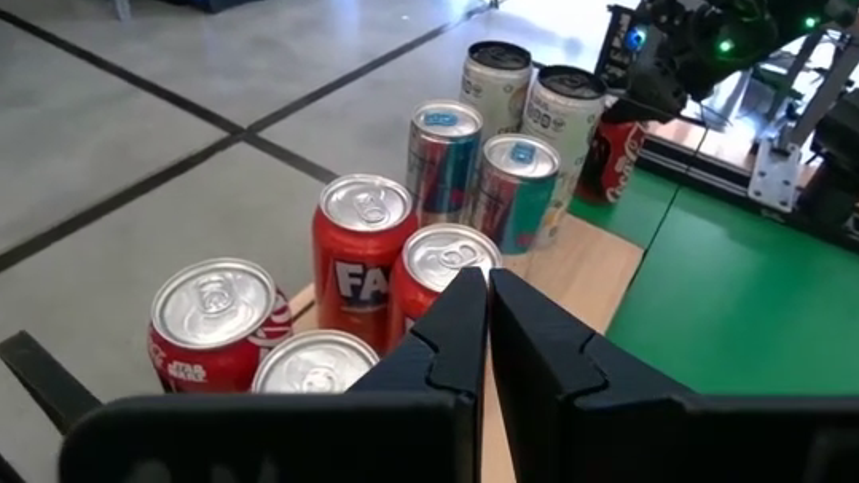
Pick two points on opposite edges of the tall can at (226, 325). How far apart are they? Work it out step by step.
Actual span ≈ 5.9 cm
Edge pixels: (150, 325), (290, 325)
Apparent span = 290 - 150 = 140 px
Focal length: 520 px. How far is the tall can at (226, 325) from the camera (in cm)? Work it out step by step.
Distance = focal length × actual span / apparent span = 520 × 5.9 / 140 = 21.9 cm
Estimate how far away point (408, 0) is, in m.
3.362
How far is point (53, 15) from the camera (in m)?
2.616
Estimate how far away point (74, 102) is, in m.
2.001
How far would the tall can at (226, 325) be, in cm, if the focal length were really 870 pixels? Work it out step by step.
Distance = focal length × actual span / apparent span = 870 × 5.9 / 140 = 36.7 cm
